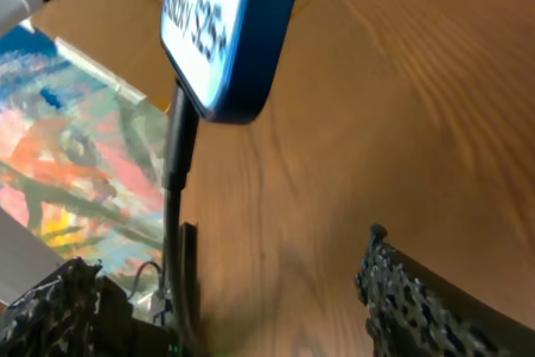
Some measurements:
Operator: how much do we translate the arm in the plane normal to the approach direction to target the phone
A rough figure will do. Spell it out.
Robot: right three millimetres, then up sixty-four millimetres
